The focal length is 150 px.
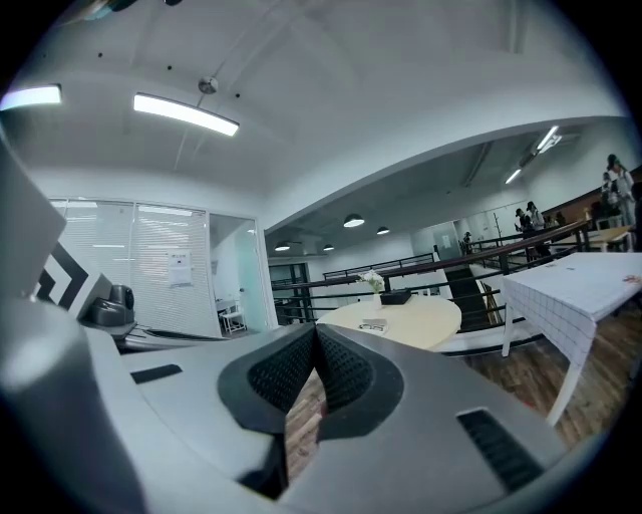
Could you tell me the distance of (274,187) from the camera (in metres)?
2.73

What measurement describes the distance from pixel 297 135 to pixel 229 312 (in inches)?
169.22

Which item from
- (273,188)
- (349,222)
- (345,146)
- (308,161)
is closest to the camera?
(345,146)

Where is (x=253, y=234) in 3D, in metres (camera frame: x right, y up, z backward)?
(-1.240, 0.333, -2.699)

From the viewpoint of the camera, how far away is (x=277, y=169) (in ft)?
8.74

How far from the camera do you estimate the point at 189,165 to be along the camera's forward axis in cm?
185.7

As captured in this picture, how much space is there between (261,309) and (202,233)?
1.64m

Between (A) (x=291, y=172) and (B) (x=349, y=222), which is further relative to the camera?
(B) (x=349, y=222)

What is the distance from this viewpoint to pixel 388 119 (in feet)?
4.62

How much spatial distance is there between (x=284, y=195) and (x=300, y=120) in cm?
131.4

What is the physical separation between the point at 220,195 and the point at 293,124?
1.72 meters

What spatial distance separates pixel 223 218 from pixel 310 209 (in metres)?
1.48

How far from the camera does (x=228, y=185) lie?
2.37 metres

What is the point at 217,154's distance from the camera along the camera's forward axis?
2.14 m

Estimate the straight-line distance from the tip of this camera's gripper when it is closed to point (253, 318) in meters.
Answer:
3.24

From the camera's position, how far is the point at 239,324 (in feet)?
11.12

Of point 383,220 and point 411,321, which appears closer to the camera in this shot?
point 411,321

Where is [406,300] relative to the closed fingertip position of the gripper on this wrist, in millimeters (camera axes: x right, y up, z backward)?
(716, -342, -999)

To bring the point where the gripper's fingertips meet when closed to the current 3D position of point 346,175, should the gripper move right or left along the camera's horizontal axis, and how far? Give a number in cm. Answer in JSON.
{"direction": "right", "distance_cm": 35.0}

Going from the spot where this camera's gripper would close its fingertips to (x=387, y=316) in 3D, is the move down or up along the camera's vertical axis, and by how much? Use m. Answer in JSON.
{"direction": "down", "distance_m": 0.376}

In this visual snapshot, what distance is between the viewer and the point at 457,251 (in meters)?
5.09

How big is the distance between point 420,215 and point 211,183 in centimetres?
636.1

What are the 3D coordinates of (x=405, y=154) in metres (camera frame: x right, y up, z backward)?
(0.928, 1.056, -1.337)

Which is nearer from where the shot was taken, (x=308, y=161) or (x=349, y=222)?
(x=308, y=161)

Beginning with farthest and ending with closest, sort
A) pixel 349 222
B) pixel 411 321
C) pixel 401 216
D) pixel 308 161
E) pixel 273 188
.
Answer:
pixel 401 216
pixel 349 222
pixel 273 188
pixel 308 161
pixel 411 321

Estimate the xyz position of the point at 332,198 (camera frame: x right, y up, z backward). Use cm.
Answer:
(18.1, 75.3, -204.7)

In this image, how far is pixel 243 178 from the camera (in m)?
2.62
